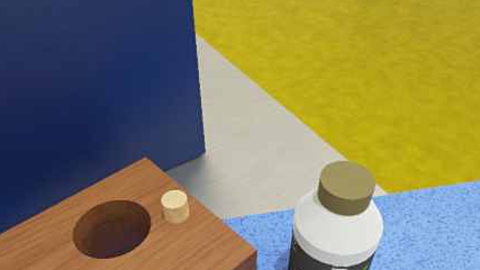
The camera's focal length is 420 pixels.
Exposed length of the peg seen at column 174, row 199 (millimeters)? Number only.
14

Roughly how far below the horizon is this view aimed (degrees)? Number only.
38

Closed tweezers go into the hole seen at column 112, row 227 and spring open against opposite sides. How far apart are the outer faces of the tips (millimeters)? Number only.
45

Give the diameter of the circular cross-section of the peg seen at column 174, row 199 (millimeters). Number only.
15

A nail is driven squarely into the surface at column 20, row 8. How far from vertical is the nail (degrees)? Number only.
90

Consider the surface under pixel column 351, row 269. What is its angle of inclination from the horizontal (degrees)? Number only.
90

